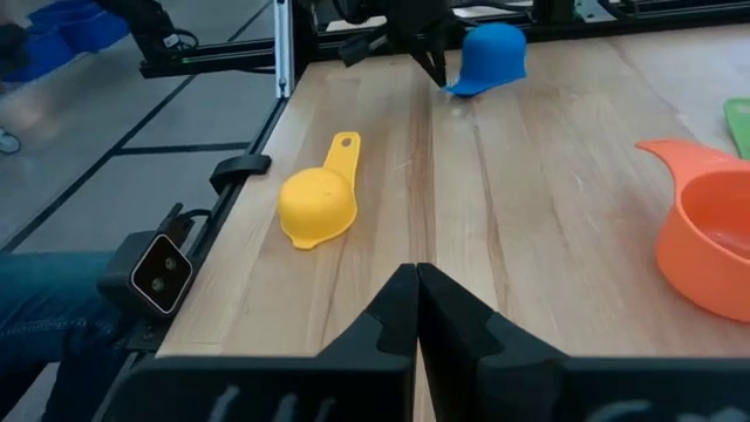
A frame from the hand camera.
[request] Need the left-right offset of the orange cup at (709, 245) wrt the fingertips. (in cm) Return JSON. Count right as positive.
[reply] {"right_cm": 15.8}
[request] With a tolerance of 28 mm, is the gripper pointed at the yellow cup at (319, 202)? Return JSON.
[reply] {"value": false}
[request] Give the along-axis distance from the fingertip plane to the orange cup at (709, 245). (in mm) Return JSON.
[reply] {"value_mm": 76}
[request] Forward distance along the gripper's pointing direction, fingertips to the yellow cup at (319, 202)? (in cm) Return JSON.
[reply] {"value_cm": 17.6}
